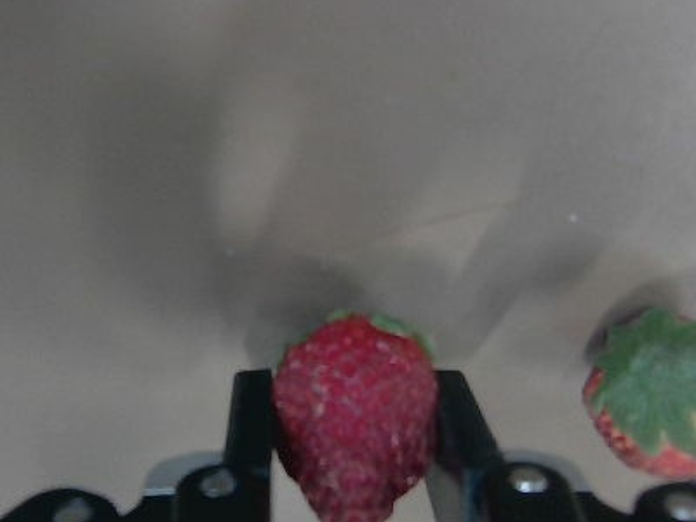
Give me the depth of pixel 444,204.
approximately 13.5 cm
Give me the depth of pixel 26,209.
approximately 12.0 cm
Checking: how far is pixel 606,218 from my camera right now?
approximately 14.5 cm
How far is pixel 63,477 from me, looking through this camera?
approximately 17.6 cm
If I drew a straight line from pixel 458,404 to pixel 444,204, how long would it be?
approximately 3.4 cm
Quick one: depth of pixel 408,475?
approximately 13.4 cm
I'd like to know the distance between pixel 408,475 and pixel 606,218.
approximately 5.6 cm
